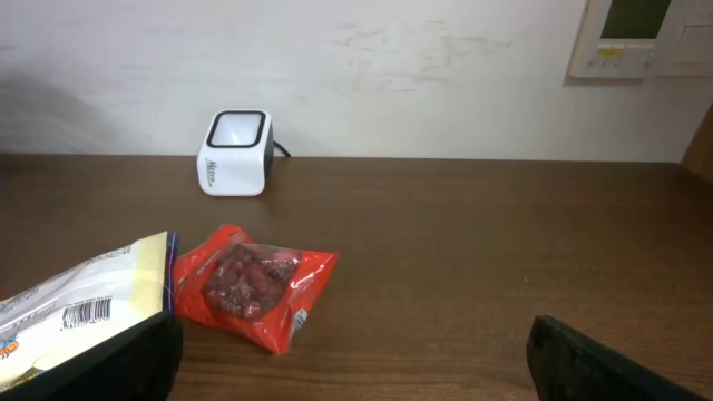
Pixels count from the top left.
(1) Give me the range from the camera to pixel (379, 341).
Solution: 29.3 centimetres
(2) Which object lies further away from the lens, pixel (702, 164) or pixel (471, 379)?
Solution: Pixel (702, 164)
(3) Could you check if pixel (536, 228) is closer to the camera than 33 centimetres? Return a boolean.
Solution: False
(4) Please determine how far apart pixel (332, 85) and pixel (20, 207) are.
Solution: 45.8 centimetres
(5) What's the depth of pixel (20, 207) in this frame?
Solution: 47.3 centimetres
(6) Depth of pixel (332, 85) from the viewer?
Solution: 56.6 centimetres
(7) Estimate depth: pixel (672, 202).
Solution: 50.2 centimetres
